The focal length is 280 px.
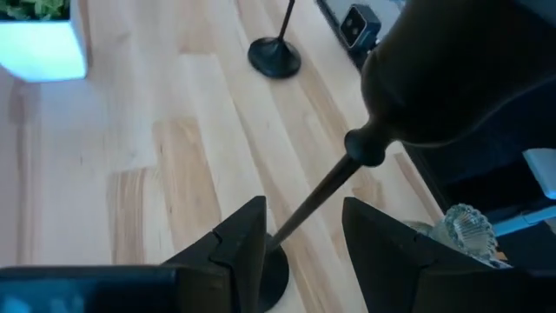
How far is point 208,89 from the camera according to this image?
318 mm

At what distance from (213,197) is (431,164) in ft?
0.896

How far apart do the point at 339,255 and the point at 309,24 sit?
33.7 cm

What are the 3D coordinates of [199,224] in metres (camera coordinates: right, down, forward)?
(-0.071, 0.057, 0.245)

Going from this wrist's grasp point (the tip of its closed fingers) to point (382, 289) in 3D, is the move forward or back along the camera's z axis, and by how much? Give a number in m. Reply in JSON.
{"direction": "back", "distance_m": 0.034}

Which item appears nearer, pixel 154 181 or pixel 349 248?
pixel 349 248

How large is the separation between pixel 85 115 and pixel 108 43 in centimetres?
10.0

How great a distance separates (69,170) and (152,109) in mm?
92

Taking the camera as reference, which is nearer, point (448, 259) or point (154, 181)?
point (448, 259)

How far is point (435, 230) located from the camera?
21.5 centimetres

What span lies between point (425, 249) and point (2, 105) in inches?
13.54

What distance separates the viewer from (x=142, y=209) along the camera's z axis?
0.782 feet

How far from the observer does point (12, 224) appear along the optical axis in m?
0.209

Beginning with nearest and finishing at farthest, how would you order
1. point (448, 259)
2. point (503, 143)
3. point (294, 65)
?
point (448, 259) < point (294, 65) < point (503, 143)

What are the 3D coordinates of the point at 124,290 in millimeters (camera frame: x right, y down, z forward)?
(-20, 17, 36)

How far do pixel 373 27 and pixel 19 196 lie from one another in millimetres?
412

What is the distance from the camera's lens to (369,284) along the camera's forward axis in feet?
0.273

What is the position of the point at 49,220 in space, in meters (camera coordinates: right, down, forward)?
(-0.179, 0.048, 0.216)

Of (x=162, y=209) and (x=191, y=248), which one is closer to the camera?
(x=191, y=248)

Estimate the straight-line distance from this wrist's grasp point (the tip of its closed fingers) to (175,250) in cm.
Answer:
16.4

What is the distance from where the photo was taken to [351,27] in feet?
1.273

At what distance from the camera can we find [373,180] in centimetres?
31.8

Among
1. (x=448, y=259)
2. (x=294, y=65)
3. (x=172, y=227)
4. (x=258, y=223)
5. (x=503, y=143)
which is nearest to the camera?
(x=448, y=259)

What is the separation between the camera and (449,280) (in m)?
0.050

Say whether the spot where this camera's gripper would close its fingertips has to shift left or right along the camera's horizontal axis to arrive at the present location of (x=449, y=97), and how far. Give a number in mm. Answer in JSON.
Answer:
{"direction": "right", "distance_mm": 25}

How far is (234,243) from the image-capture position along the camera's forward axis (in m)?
0.068

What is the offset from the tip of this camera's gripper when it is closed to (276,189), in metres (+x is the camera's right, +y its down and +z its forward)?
(-0.014, 0.011, 0.172)
